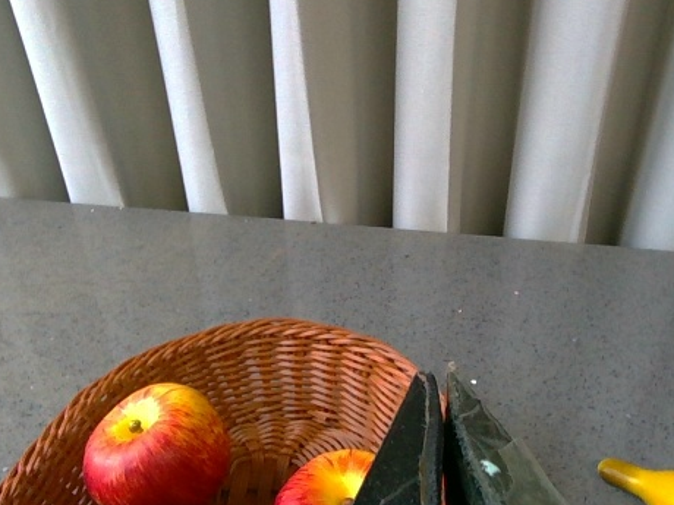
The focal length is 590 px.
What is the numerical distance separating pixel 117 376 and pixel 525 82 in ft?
1.537

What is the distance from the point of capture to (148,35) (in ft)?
2.124

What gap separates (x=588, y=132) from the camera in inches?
22.60

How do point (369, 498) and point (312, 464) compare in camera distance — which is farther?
point (312, 464)

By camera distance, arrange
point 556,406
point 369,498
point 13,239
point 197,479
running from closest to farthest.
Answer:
point 369,498 < point 197,479 < point 556,406 < point 13,239

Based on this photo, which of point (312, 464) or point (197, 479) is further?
point (197, 479)

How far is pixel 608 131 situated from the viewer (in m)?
0.584

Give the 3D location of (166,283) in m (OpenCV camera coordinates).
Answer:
(-0.168, 0.031, 0.593)

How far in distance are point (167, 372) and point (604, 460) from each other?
0.293 m

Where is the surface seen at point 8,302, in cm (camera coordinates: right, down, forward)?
(-31.0, 4.7, 57.3)

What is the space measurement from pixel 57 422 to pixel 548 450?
1.026 ft

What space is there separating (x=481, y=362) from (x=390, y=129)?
0.299 meters

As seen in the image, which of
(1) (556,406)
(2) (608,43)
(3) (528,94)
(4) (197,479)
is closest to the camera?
(4) (197,479)

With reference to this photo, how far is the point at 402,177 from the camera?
2.120 feet

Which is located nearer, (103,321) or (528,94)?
(103,321)

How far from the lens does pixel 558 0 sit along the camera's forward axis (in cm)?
52.3

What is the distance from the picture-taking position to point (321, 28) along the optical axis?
0.553 m

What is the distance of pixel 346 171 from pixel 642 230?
1.122 ft

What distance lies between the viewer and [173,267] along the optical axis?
618 millimetres

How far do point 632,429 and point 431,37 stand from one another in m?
0.382

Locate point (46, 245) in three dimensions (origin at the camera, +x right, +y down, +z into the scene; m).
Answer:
(-0.320, -0.008, 0.670)

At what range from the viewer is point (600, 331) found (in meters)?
0.501

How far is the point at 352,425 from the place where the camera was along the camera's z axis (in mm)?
389
